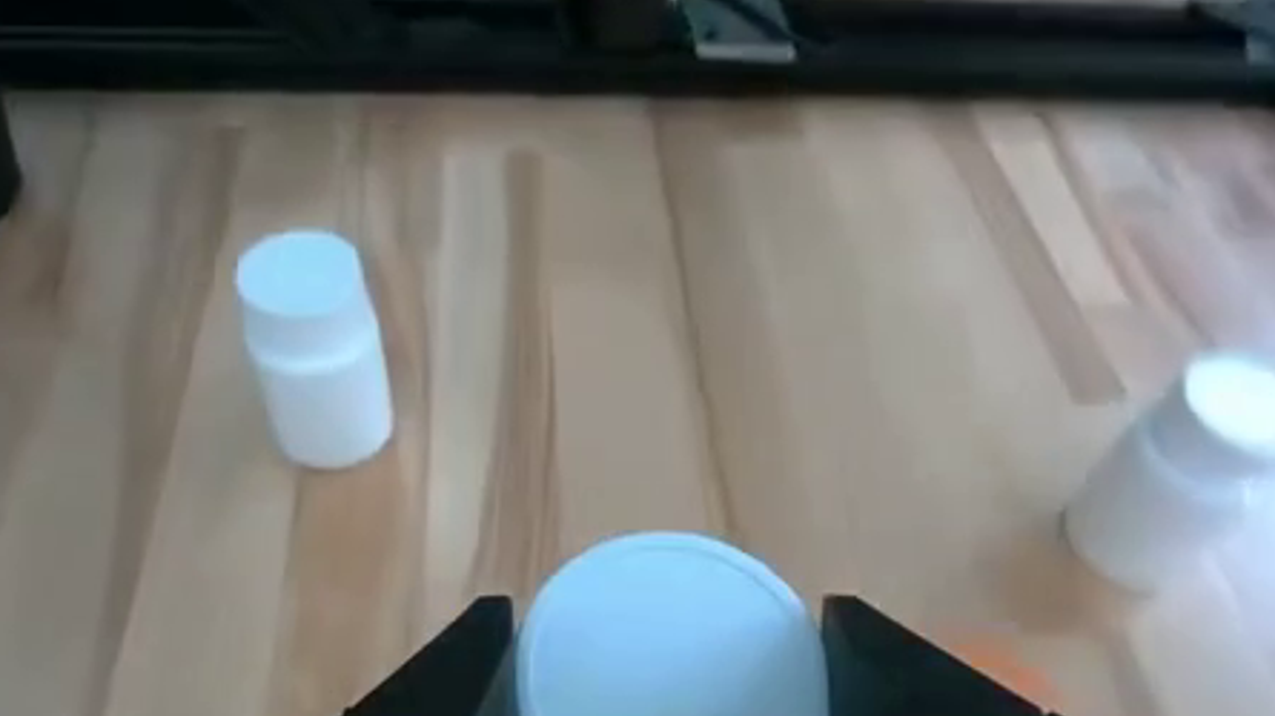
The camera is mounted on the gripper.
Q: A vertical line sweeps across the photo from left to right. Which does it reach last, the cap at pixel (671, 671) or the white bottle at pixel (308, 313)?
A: the cap
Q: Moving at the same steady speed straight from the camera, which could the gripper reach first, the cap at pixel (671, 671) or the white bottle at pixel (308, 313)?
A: the cap
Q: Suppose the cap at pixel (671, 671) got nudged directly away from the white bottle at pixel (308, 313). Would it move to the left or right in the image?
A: right
